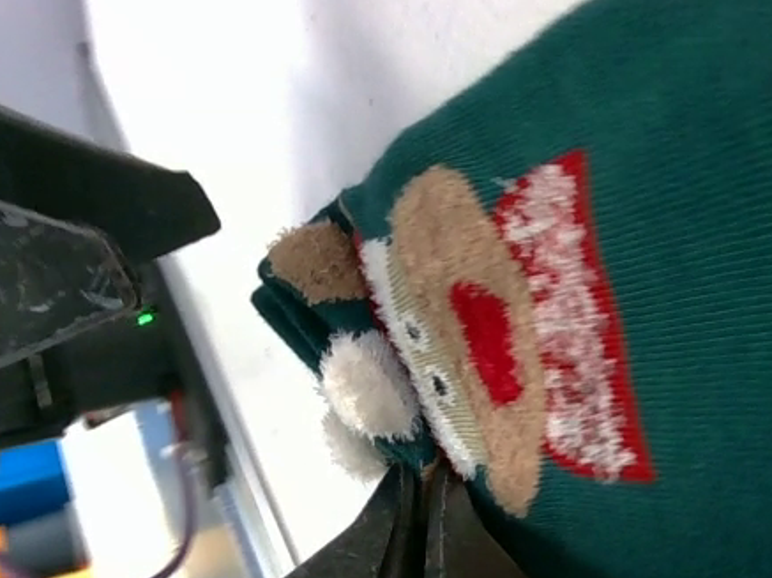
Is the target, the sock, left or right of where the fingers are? right
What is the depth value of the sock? 0.070 metres
